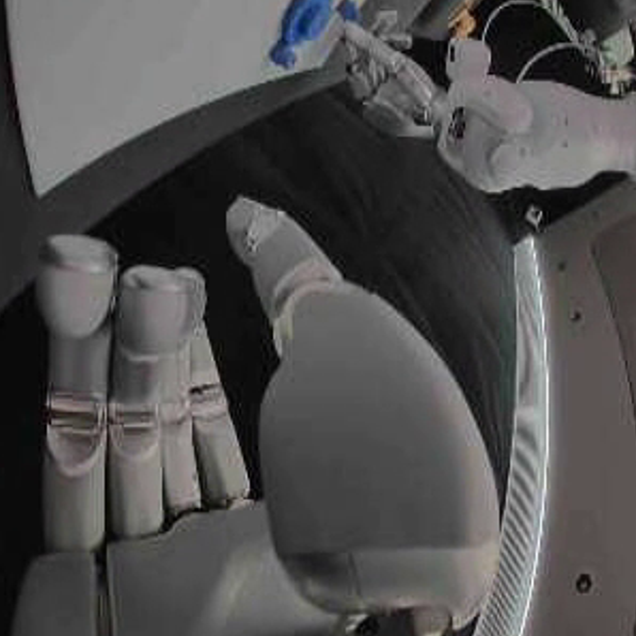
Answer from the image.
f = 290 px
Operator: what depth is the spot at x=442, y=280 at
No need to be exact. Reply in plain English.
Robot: Around 1440 millimeters.
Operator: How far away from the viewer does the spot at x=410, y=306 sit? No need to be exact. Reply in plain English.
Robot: That's 1188 millimeters.
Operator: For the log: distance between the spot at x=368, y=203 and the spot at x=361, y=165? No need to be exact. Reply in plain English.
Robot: Best guess: 167 millimeters.
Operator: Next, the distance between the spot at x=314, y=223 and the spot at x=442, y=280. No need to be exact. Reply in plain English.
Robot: Somewhere around 829 millimeters.
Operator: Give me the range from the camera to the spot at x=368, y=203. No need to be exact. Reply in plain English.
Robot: Estimated at 1162 millimeters.
